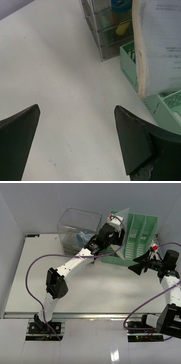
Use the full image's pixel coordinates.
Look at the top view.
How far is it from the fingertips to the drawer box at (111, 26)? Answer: 295 millimeters
